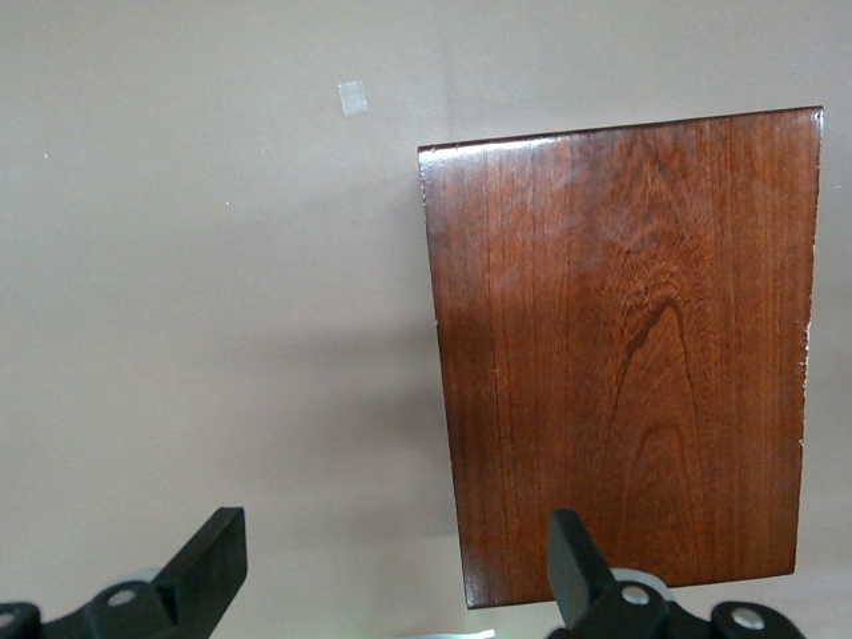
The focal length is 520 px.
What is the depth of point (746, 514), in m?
0.385
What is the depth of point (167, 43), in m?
0.496
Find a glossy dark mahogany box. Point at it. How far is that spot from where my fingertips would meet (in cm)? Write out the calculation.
Where the fingertips would meet: pixel (397, 520), depth ≈ 16.4 cm
Glossy dark mahogany box: pixel (622, 266), depth ≈ 34.0 cm
Forward = object depth - fingertip depth = 34.0 - 16.4 = 17.6 cm
Right of the fingertips ≈ 13.7 cm
Down from the fingertips ≈ -10.1 cm
Straight-line distance = sqrt(forward^2 + right^2 + down^2) = sqrt(17.6^2 + 13.7^2 + (-10.1)^2) = 24.5 cm
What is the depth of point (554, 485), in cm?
37.6
